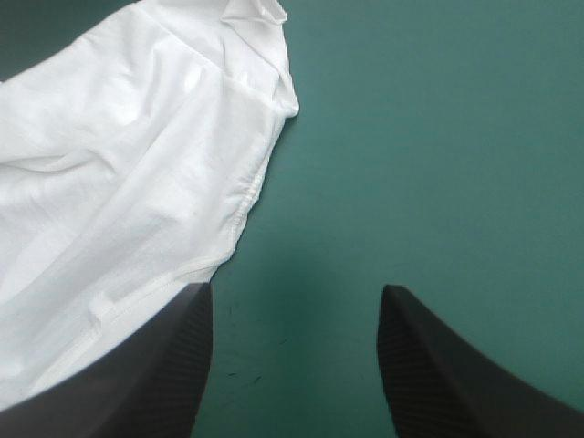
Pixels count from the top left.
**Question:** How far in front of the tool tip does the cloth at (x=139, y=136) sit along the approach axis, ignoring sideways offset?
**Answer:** 23.6 centimeters

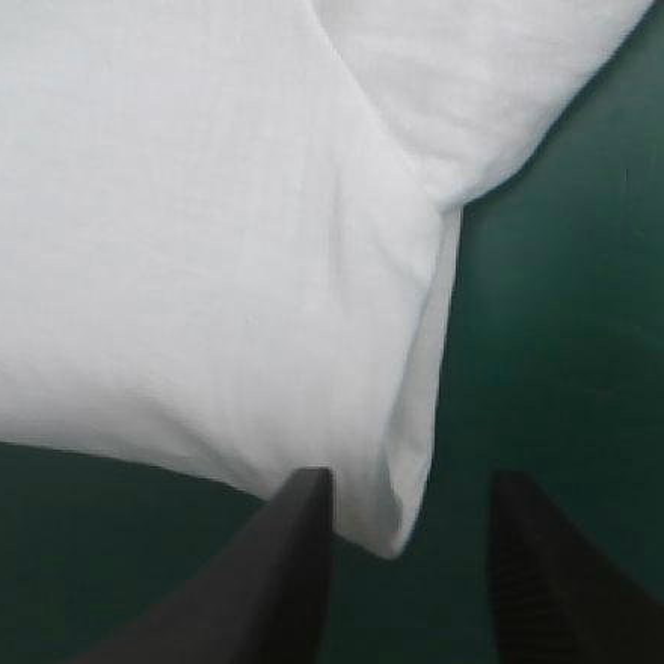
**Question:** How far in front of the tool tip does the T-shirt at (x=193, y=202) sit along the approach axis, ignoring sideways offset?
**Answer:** 7.2 centimeters

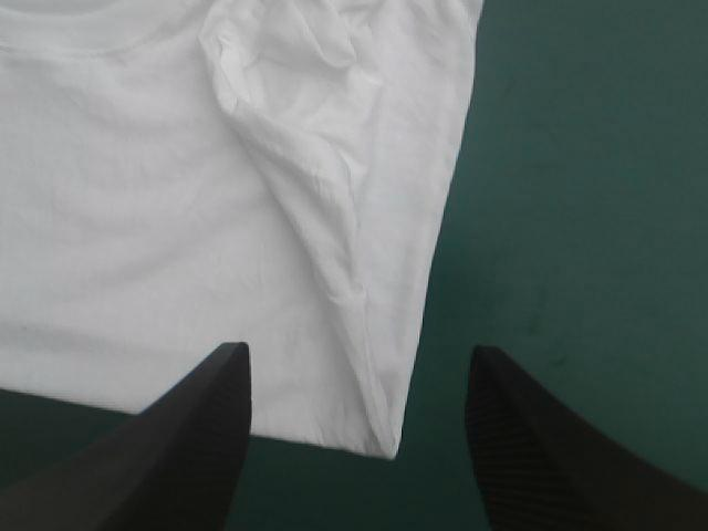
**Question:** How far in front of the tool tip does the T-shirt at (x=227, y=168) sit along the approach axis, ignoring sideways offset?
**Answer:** 18.4 centimeters

